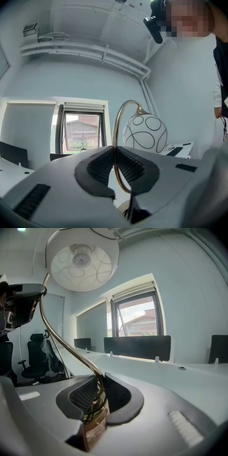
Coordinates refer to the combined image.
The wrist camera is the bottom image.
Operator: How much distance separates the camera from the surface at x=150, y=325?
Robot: ~92.2 cm.
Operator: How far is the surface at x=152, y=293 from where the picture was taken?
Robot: ~80.8 cm.
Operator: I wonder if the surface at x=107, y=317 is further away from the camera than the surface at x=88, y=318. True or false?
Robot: False.
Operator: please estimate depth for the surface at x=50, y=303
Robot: ~118.0 cm.
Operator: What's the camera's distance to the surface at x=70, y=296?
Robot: ~160.1 cm.
